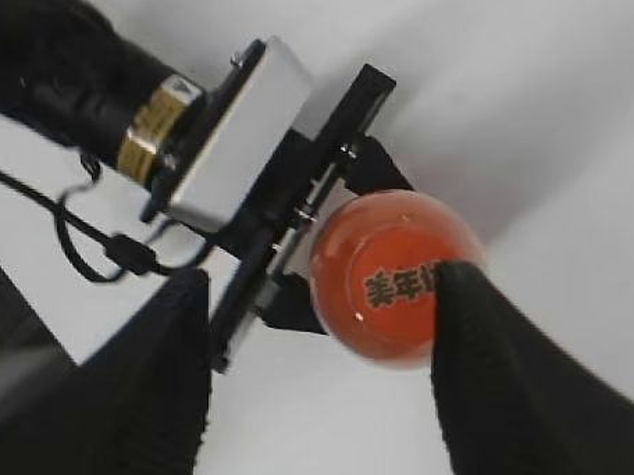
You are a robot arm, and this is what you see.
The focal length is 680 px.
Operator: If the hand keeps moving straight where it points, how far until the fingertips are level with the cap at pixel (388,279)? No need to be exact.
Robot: 4cm or so.
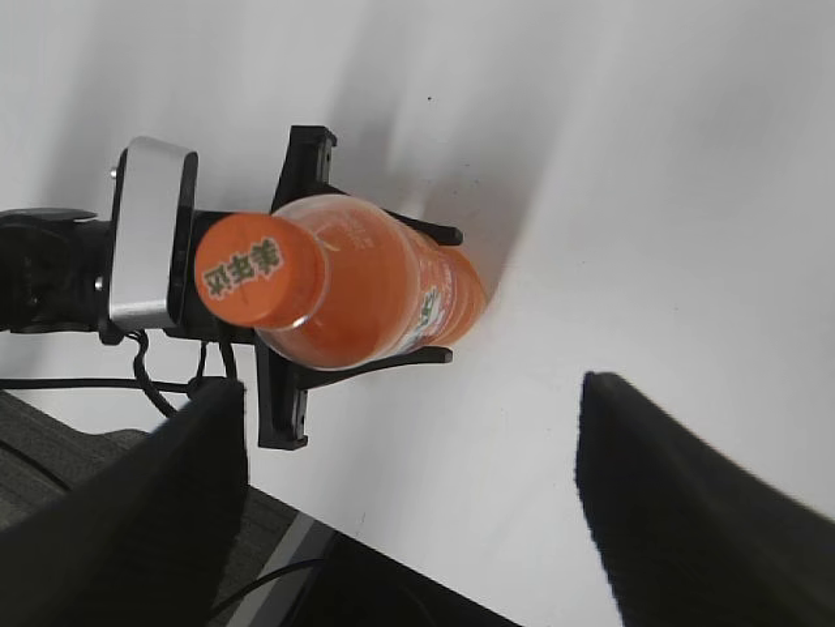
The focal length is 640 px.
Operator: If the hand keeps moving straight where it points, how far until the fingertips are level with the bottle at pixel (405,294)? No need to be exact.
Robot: 10cm or so.
